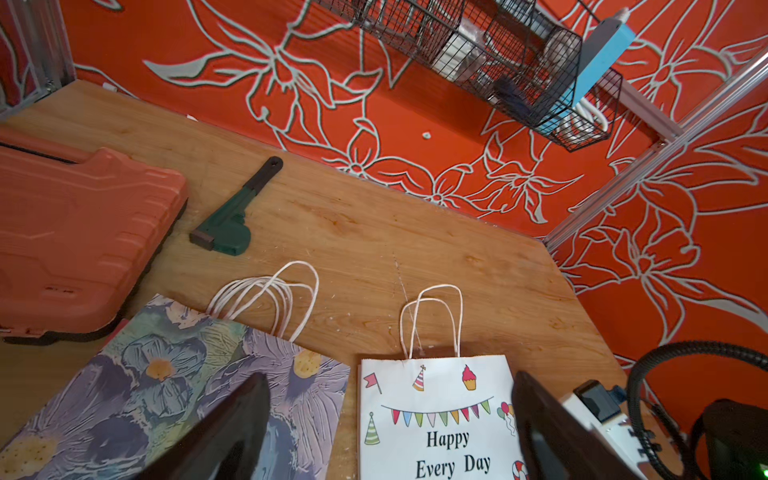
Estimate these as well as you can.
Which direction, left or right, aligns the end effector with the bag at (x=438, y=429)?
right
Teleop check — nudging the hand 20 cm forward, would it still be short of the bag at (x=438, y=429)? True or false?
false
